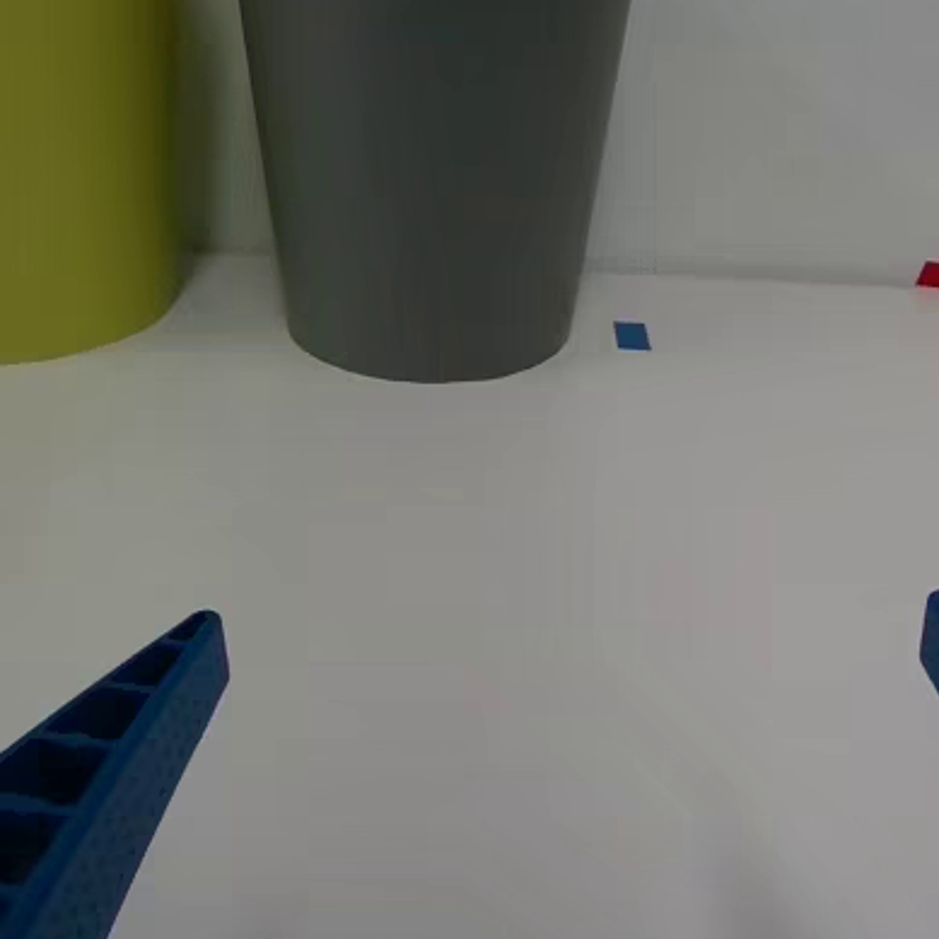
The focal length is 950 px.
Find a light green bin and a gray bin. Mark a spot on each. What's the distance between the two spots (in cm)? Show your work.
Light green bin: at (88, 100), depth ≈ 41.8 cm
Gray bin: at (435, 109), depth ≈ 40.3 cm
Difference across the image ≈ 15.7 cm
Depth difference = 41.8 - 40.3 = 1.5 cm
Total distance = sqrt(difference across the image^2 + depth difference^2) = sqrt(15.7^2 + 1.5^2) = 15.8 cm
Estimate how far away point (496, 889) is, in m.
0.231
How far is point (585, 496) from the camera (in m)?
0.392
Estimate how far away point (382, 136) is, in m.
0.408
